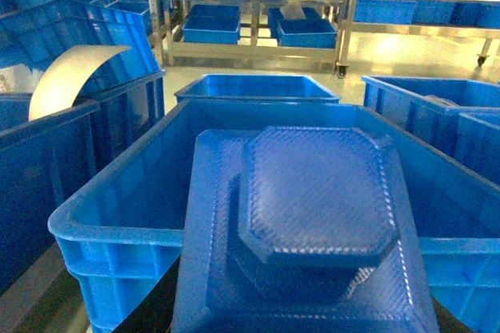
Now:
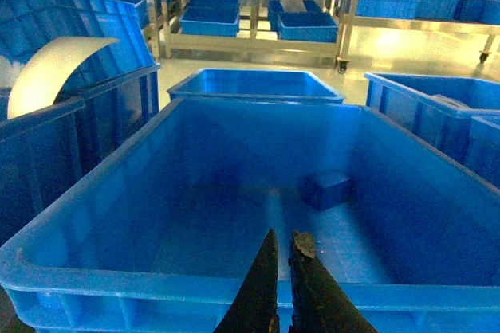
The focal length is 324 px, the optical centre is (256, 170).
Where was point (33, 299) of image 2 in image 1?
[80, 255]
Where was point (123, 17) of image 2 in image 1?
[131, 26]
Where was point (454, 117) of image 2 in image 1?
[444, 114]
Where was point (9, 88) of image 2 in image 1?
[30, 93]
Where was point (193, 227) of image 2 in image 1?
hidden
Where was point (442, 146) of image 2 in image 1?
[434, 141]
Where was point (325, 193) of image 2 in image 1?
hidden
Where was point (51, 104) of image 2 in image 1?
[70, 106]
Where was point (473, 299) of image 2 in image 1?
[435, 246]
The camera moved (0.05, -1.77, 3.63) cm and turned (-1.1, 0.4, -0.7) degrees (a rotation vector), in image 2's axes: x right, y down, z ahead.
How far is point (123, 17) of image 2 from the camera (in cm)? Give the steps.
Match in image 1: (131, 26)
Lens distortion: small
Without the rotation = (131, 26) rotated by (1.1, -0.4, 0.7) degrees = (129, 17)
Parallax in x = 129 - 123 = 6 px, too small to triangulate
Depth ≈ 75.7 cm
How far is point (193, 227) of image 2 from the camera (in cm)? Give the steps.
Match in image 1: hidden, so can't triangulate
Depth ≈ 46.6 cm
